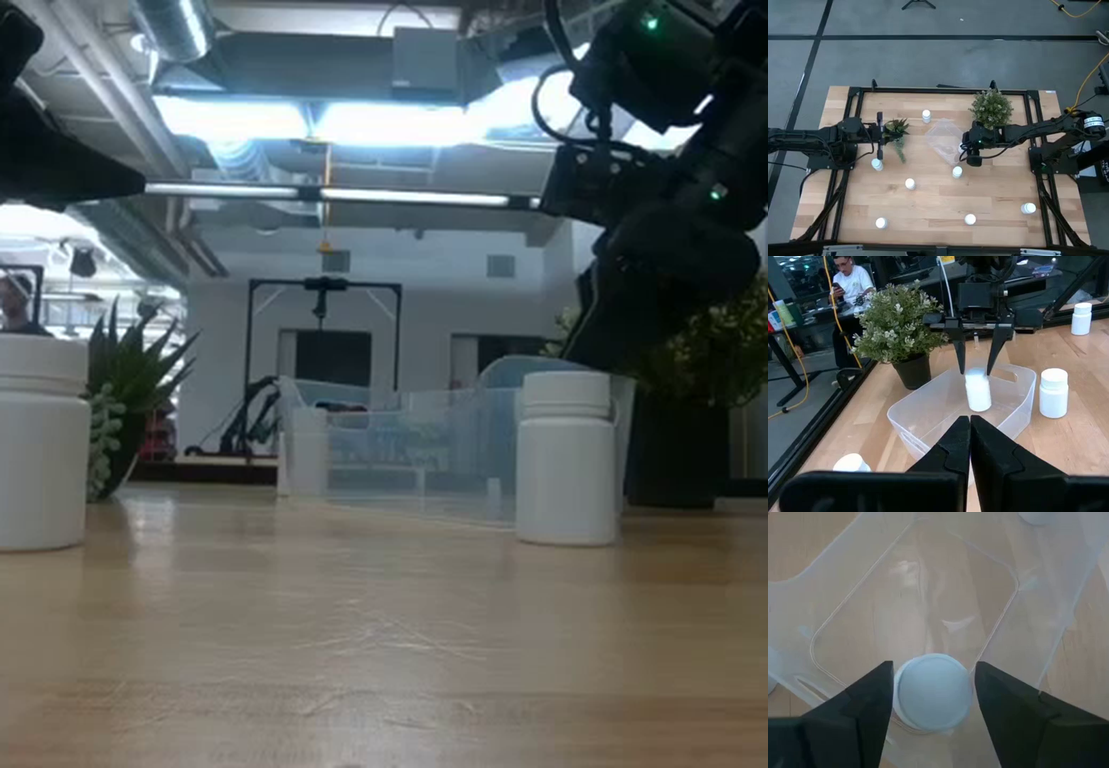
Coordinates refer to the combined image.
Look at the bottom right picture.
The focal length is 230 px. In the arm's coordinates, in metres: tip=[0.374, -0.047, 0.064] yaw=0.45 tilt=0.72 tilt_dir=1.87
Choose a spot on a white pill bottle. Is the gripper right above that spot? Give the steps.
White pill bottle: at (933, 689)
Going straight down, the gripper lands at: (934, 679)
Offset right in the picture ~ -0.001 m
Offset up in the picture ~ -0.005 m
Picture right, in the arm's axes = (cos(yaw), sin(yaw)) = (cos(0.45), sin(0.45)) = (0.900, 0.435)
Picture up, in the arm's axes = (-sin(yaw), cos(yaw)) = (-0.435, 0.900)
Move = offset right * picture right + offset up * picture up = -0.001 * (0.900, 0.435) + (-0.005) * (-0.435, 0.900) = (0.001, -0.005) m
New position = tip + move = (0.374, -0.047) + (0.001, -0.005) = (0.375, -0.052) m
Length of the move = sqrt(0.001**2 + (-0.005)**2) = 0.005 m
Lined up (within 0.02 m)? 0.005 < 0.02, so yes
